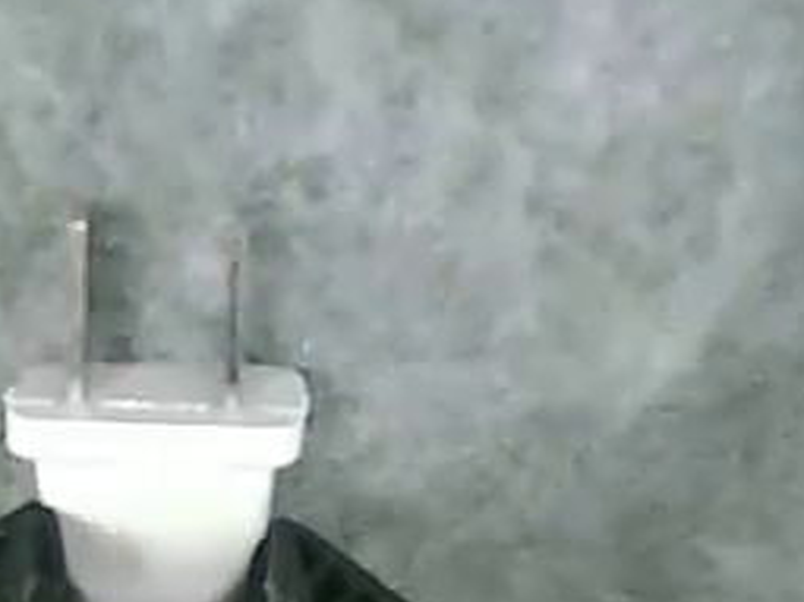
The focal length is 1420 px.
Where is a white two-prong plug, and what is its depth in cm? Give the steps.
Pixel: (152, 499)
Opposite edges: (34, 475), (262, 538)
Size in pixels = √((262 − 34)² + (538 − 475)²) = 237 px
Actual size ≈ 2.0 cm
Distance from the camera = focal length × actual size ÷ size in pixels = 1420 × 2.0 ÷ 237 = 12.0 cm
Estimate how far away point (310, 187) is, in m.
0.12
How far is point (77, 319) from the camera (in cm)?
12.2
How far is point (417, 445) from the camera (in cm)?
13.2
